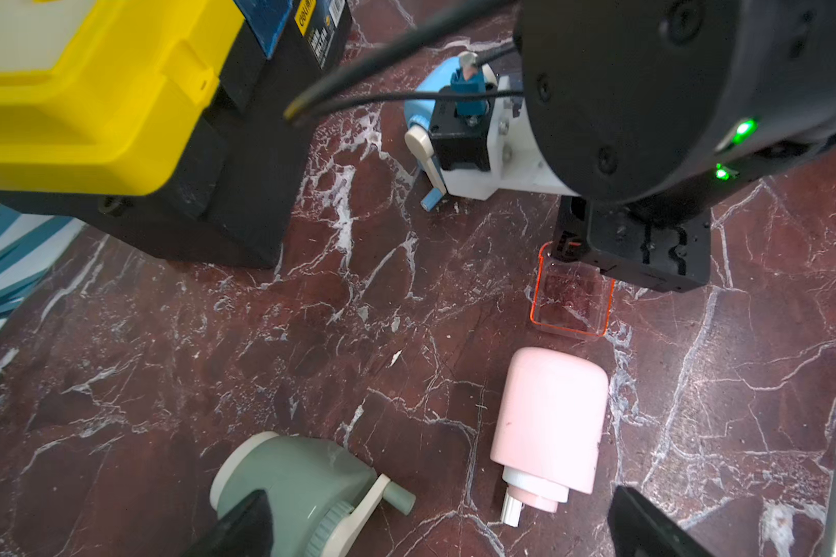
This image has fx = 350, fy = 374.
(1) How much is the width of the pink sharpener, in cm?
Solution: 5.2
